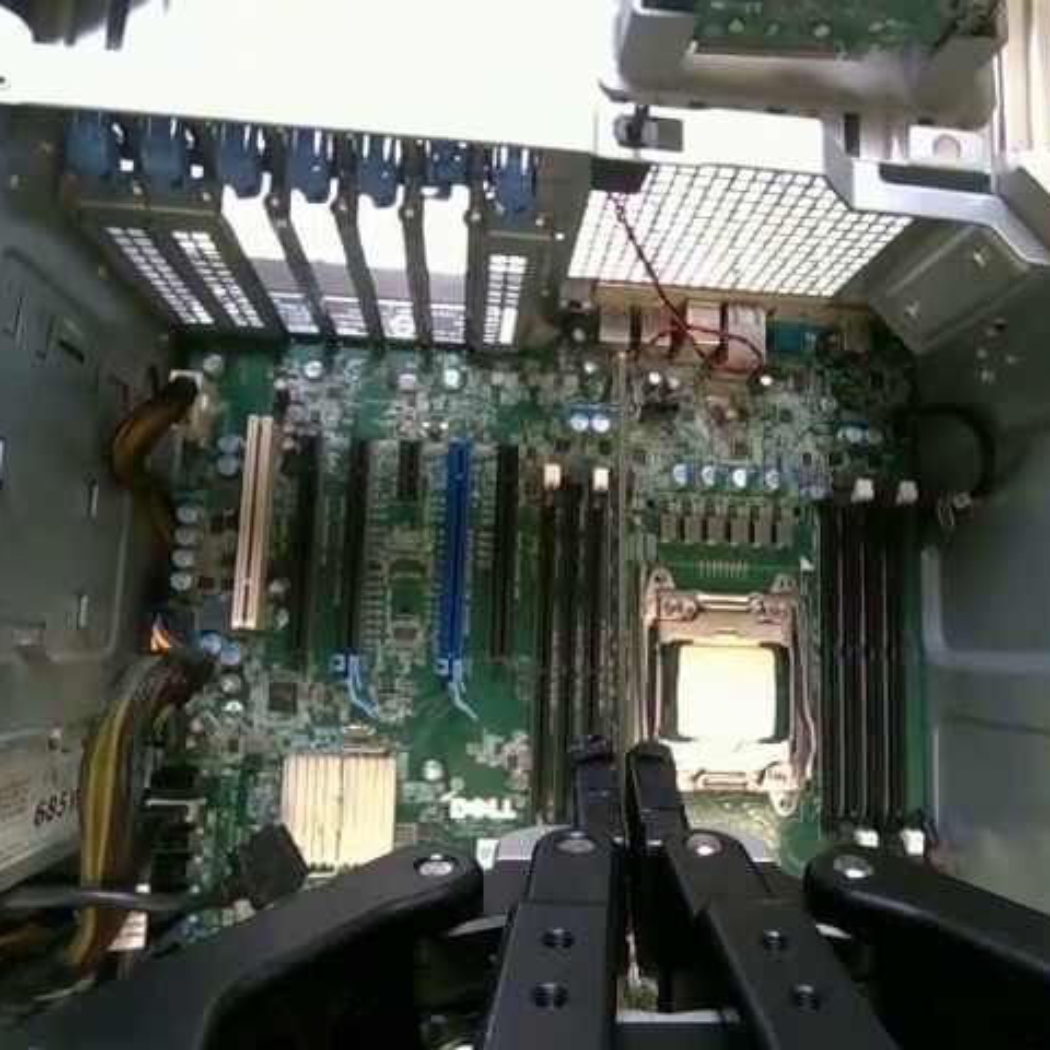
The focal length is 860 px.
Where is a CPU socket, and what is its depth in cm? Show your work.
Location: (725, 655)
Endpoints: (729, 593), (729, 792)
Size in pixels = 792 − 593 = 199 px
Physical size ≈ 8.3 cm
Distance = focal length × physical size / size in pixels = 860 × 8.3 / 199 = 35.9 cm
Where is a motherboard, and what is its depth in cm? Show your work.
Location: (453, 567)
Endpoints: (160, 608), (827, 596)
Size in pixels = √((827 − 160)² + (608 − 596)²) = 667 px
Physical size ≈ 28.2 cm
Distance = focal length × physical size / size in pixels = 860 × 28.2 / 667 = 36.4 cm
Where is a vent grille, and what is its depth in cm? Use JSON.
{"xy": [751, 230], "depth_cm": 29.0}
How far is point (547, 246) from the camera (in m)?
0.280
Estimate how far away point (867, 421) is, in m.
0.392
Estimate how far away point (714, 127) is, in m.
0.238
